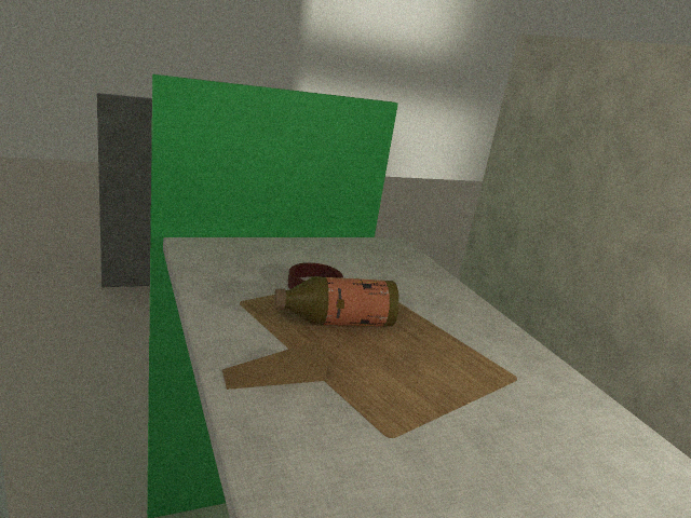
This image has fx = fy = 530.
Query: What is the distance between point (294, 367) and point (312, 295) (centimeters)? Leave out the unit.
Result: 13.9
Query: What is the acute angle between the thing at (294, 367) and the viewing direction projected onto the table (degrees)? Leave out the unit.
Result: 67
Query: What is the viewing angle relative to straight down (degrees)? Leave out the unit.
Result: 68
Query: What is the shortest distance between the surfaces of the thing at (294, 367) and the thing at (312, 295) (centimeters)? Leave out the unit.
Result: 7.5
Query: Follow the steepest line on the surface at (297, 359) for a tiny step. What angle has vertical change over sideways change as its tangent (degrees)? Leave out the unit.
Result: 16
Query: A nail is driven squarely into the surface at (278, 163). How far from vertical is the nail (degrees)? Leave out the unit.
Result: 90
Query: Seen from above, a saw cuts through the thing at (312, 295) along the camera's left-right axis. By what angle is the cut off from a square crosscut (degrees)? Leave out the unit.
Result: 75
